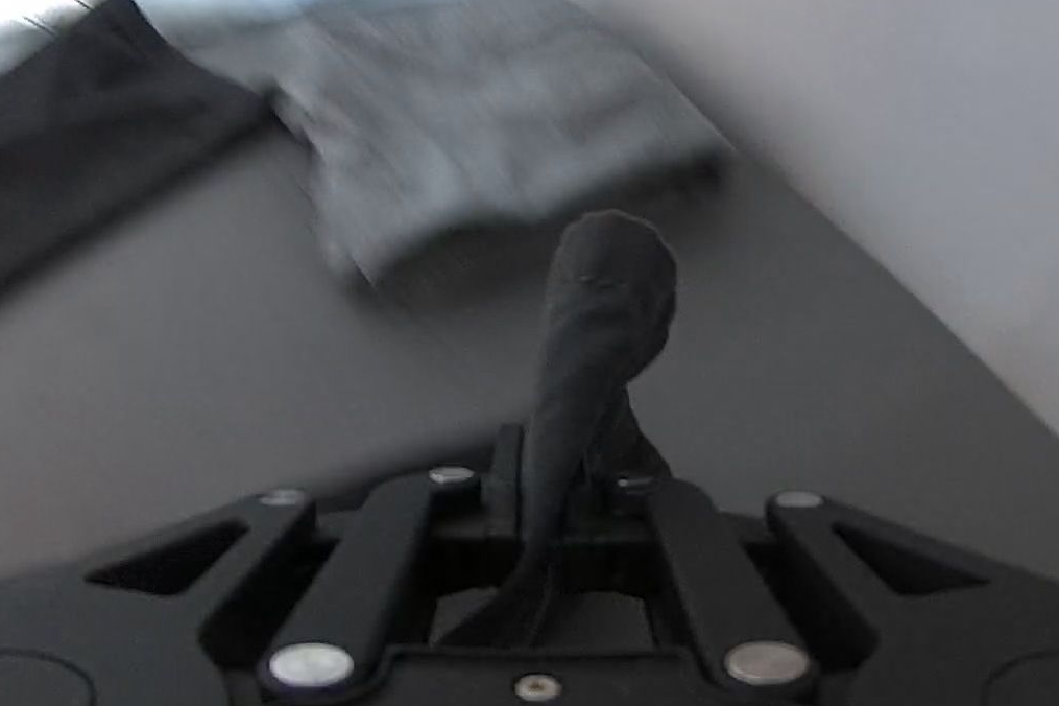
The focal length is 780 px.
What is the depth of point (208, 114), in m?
0.48
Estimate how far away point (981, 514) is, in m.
0.31
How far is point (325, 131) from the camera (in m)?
0.42
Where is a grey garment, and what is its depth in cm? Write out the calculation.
Position in the image: (490, 107)
Opposite edges: (315, 156), (630, 49)
Size in pixels = √((630 - 315)² + (156 - 49)²) = 333 px
Physical size ≈ 19.6 cm
Depth = focal length · physical size / size in pixels = 780 · 19.6 / 333 = 45.9 cm
